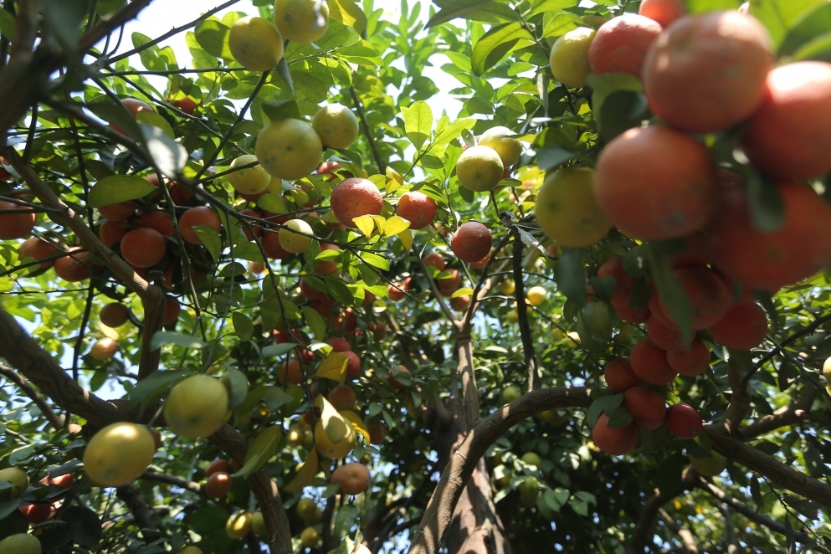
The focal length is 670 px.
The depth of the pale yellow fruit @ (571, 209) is 0.311 meters.
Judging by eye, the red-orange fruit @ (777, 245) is 0.241 meters from the camera.
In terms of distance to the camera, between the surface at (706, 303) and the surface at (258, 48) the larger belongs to the surface at (258, 48).
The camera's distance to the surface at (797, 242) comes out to 0.240 meters.
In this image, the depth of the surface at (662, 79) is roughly 0.240 meters.
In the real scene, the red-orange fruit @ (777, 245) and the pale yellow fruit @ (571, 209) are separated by 0.094 meters, point to point.
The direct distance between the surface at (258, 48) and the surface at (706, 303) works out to 0.286 meters.
